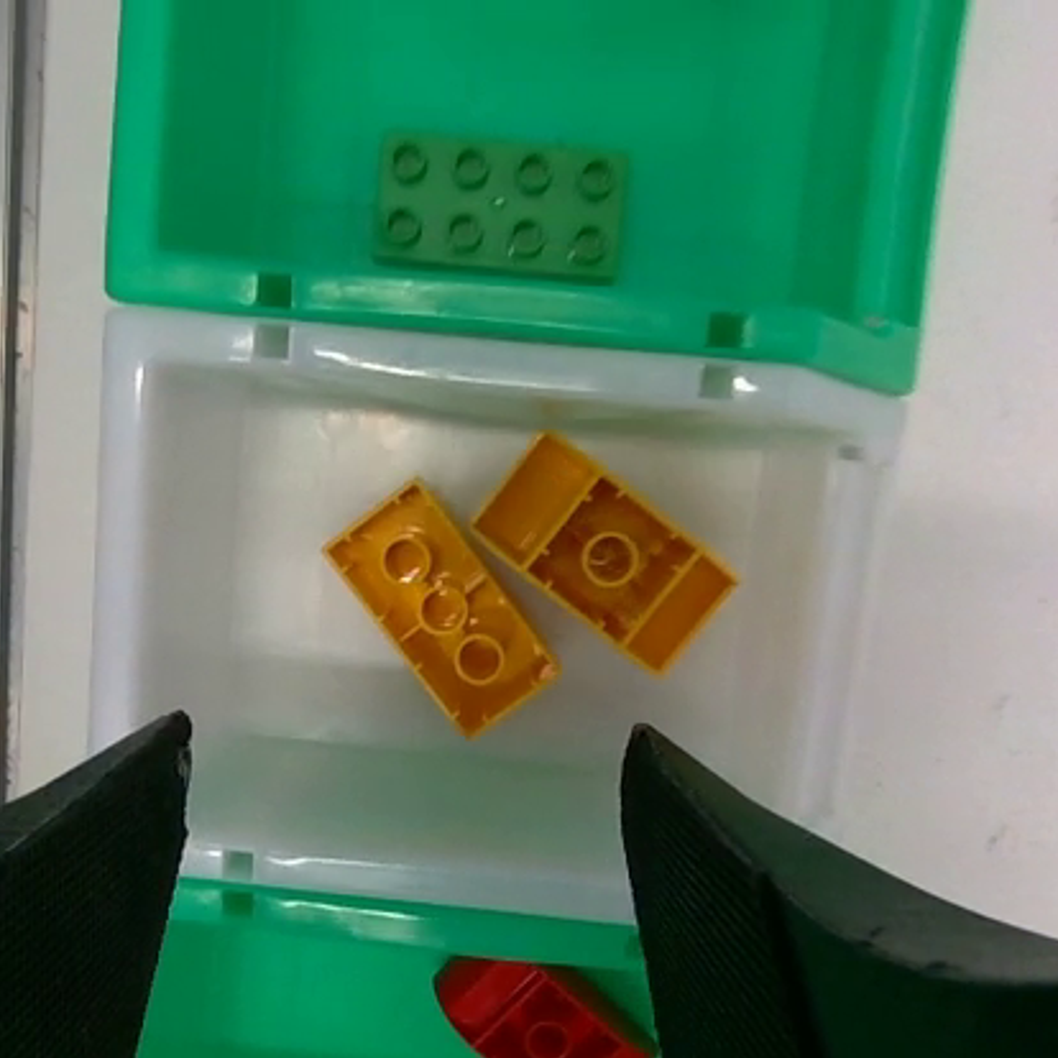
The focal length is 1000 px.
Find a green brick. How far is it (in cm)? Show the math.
Location: (491, 205)
Endpoints: (379, 197), (621, 217)
Size in pixels = √((621 - 379)² + (217 - 197)²) = 243 px
Real size ≈ 6.2 cm
Depth = focal length × real size / size in pixels = 1000 × 6.2 / 243 = 25.5 cm
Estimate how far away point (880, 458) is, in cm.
23.3
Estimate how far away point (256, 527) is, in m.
0.28
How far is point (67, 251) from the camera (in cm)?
28.4
